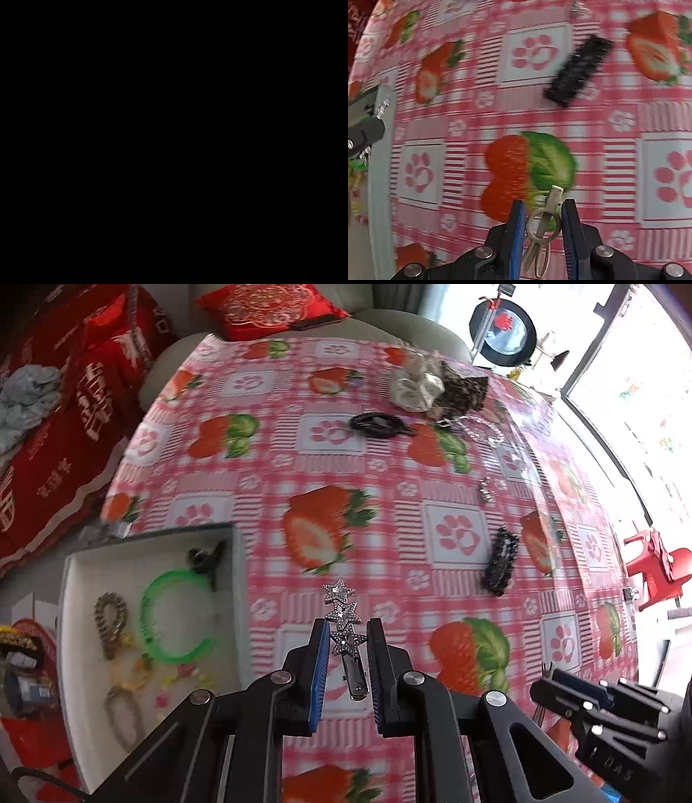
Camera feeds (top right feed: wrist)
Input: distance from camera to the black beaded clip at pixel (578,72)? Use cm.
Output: 19.0
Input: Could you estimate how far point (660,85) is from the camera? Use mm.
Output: 167
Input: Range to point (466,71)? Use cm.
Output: 25.0
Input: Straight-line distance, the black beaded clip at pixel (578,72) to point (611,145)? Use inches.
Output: 2.7
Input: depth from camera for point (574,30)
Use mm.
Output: 212
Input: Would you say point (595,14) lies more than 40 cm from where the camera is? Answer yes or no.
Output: no
